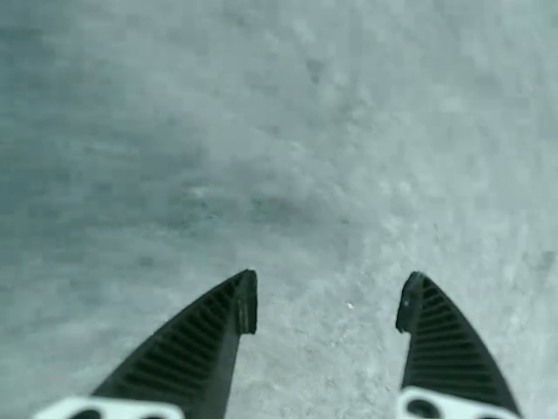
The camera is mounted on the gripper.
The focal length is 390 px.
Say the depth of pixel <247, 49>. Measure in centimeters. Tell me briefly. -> It's 13.6 centimeters away.
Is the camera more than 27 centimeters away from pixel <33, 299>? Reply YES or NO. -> NO
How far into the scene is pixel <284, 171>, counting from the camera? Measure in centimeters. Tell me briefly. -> Roughly 14.5 centimeters.
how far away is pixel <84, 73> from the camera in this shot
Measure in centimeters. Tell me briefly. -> Roughly 13.5 centimeters from the viewpoint.
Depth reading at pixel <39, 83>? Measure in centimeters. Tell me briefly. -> 13.4 centimeters from the camera.
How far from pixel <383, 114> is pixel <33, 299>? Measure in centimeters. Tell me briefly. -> Close to 14.8 centimeters.
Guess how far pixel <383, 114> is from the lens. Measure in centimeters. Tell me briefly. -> Its depth is about 14.2 centimeters.
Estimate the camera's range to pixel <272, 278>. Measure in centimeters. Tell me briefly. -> Around 15.4 centimeters.
